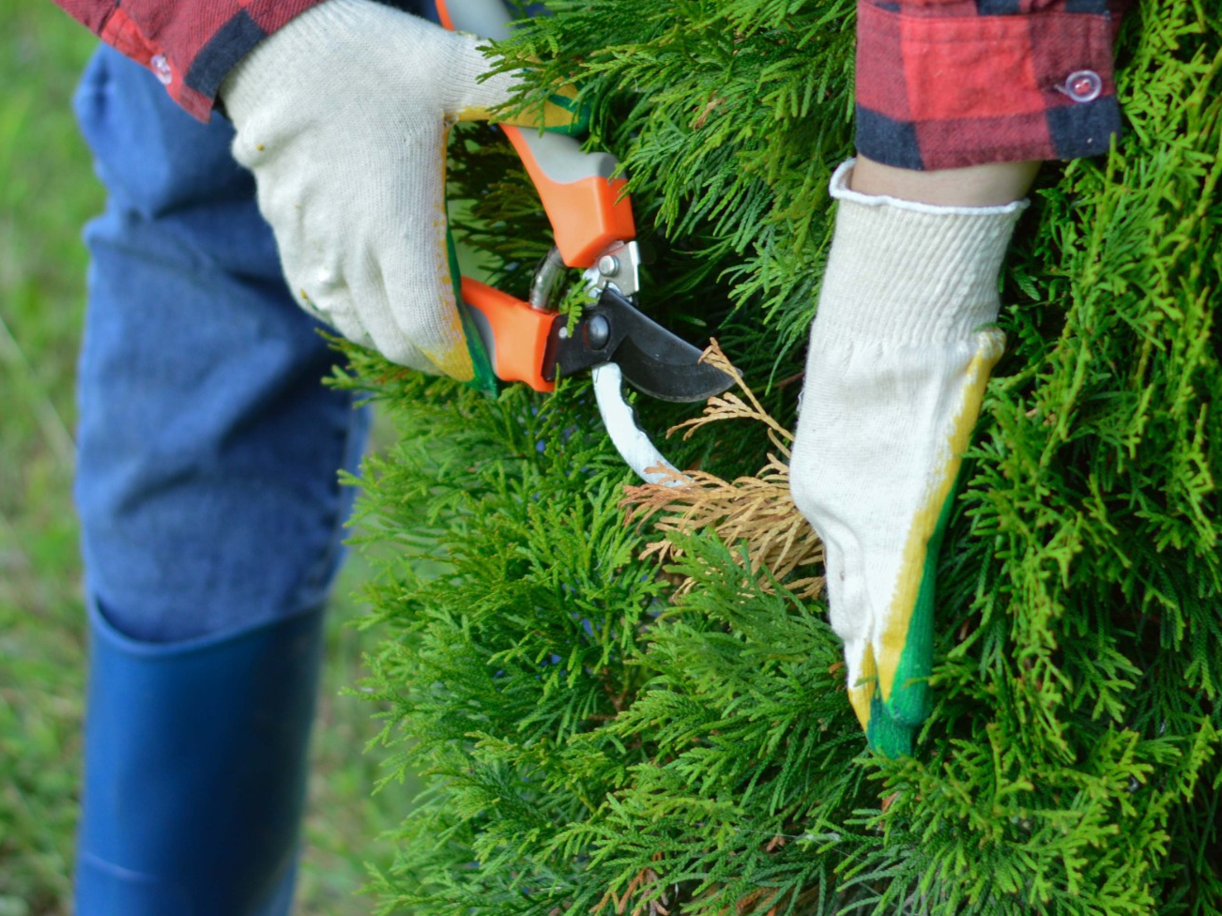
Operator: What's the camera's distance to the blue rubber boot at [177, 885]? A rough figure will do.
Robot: 131 centimetres
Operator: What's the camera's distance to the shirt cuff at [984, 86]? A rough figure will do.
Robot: 80 centimetres
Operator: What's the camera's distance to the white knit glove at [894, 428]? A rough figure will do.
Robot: 85 centimetres
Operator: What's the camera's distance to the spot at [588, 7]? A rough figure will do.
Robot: 92 centimetres
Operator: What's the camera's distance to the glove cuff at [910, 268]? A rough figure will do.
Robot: 83 centimetres
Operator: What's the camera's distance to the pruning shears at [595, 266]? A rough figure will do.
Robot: 97 centimetres
